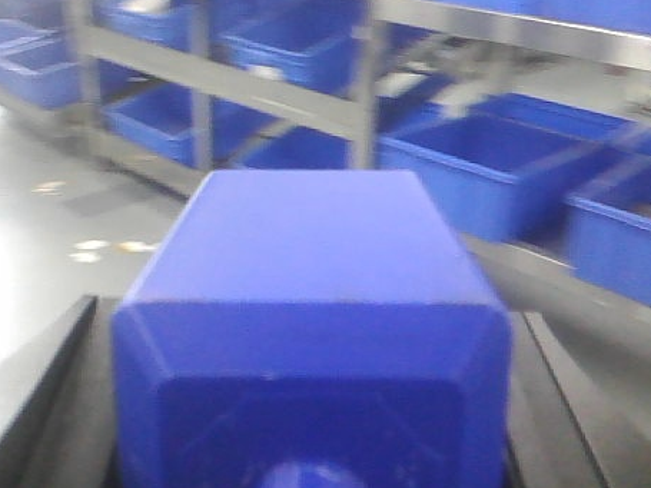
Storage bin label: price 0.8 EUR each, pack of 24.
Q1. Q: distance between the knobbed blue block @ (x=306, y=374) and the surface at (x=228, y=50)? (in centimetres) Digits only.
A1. 204

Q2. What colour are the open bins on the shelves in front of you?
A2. Blue

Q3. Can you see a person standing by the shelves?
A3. No, there is no person in view by the shelves.

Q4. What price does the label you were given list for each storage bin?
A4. The label lists a price of 0.8 EUR for each storage bin.

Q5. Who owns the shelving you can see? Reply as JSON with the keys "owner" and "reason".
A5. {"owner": null, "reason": "I can't tell from the photo who owns the shelving."}

